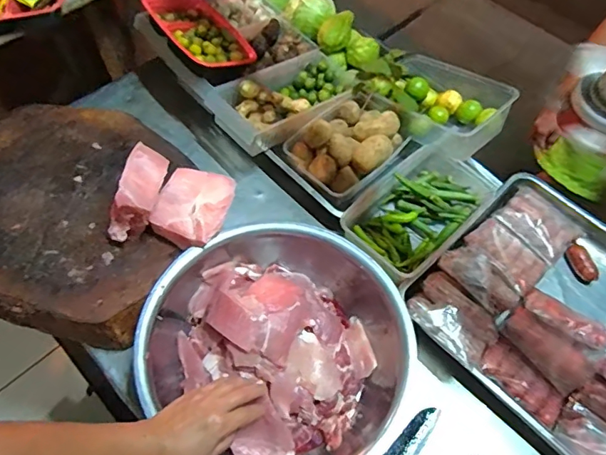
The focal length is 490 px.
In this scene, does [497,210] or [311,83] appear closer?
[497,210]

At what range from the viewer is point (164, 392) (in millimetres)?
702

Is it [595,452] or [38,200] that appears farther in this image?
[38,200]

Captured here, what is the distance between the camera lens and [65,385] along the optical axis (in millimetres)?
1321

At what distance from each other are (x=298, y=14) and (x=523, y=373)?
78.3 centimetres

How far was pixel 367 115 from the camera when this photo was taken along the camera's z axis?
0.934 meters

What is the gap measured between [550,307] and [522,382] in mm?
126

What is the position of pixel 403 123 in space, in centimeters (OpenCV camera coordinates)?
(18.4, -19.3, 92.0)

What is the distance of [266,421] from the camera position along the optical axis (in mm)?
657

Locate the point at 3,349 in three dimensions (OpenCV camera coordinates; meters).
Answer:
(-0.815, 0.332, 1.289)

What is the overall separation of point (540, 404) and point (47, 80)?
4.659ft

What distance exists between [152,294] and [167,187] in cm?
16.7

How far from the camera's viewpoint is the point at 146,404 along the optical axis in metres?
0.605

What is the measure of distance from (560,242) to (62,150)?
2.852 ft

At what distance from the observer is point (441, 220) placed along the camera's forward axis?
0.891 meters

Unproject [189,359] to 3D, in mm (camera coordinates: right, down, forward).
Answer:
(-165, 192, 702)

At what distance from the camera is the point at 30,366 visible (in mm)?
1305

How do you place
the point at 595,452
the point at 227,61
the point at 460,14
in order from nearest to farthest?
the point at 595,452 < the point at 227,61 < the point at 460,14

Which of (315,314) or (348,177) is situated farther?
(348,177)

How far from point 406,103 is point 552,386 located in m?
0.556

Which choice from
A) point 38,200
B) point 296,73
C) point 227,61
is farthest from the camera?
point 296,73

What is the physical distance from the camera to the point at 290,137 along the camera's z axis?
900mm

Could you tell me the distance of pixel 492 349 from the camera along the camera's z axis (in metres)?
0.753
